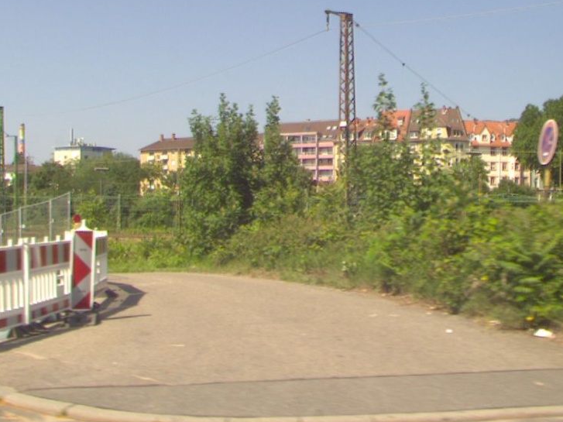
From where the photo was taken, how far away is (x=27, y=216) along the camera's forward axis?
23.0m

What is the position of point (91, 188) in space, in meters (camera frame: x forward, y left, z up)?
(36.49, 8.99, 1.03)

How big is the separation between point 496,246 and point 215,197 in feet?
51.5

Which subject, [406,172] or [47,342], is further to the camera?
[406,172]

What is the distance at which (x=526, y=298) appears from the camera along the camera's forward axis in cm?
863

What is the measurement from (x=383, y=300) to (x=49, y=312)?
508cm

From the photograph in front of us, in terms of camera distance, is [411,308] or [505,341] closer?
[505,341]

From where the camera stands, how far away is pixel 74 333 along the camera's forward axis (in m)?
9.27

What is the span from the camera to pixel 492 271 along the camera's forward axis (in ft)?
31.0

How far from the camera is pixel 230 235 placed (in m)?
24.1

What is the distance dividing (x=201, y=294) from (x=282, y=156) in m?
11.8

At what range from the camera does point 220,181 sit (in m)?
24.0

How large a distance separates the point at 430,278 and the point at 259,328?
348cm

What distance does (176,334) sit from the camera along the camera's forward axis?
29.3 feet

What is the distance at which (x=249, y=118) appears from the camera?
24.5m

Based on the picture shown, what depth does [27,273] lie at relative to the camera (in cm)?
922

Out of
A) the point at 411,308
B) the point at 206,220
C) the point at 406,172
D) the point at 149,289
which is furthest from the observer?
the point at 206,220

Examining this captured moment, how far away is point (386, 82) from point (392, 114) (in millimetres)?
718

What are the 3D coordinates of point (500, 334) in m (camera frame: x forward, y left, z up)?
(8.55, -2.49, -1.34)

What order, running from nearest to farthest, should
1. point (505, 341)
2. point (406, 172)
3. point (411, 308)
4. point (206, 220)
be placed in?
point (505, 341) → point (411, 308) → point (406, 172) → point (206, 220)

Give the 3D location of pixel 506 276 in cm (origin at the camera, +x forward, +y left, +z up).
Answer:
(940, -282, -78)

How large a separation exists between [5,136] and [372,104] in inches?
2444
